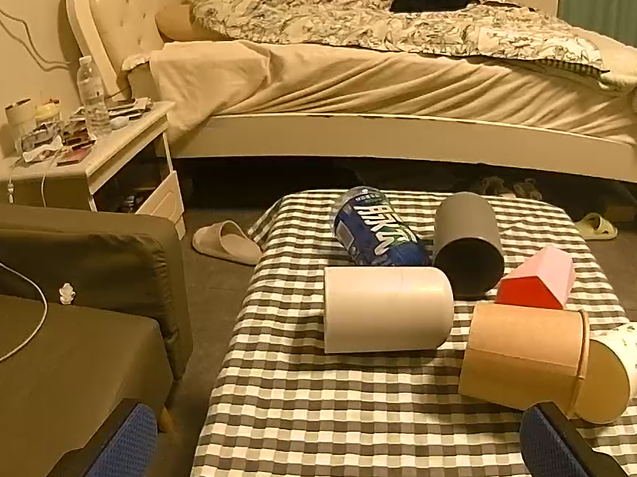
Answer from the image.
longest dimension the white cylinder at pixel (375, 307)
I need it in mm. It's 101 mm long.
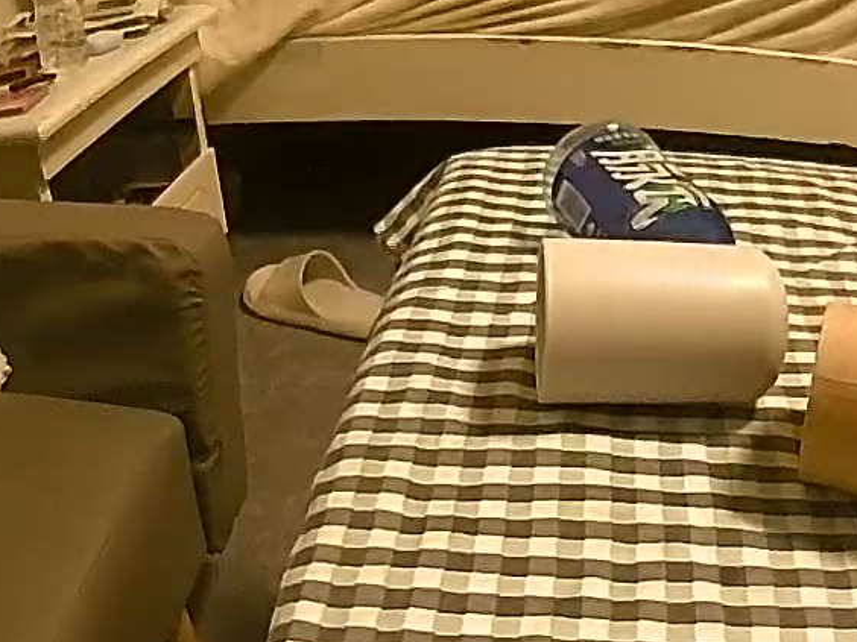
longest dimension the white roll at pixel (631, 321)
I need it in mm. It's 103 mm long.
